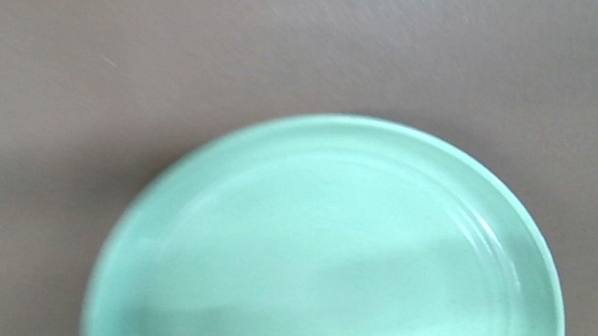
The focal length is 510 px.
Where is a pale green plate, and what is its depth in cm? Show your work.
Location: (348, 236)
Edge pixels: (106, 246), (561, 308)
Size in pixels = sqrt((561 - 106)**2 + (308 - 246)**2) = 459 px
Real size ~ 18.4 cm
Distance = focal length * real size / size in pixels = 510 * 18.4 / 459 = 20.4 cm
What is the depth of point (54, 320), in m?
0.231
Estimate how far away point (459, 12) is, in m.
0.206
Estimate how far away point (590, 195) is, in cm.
22.2
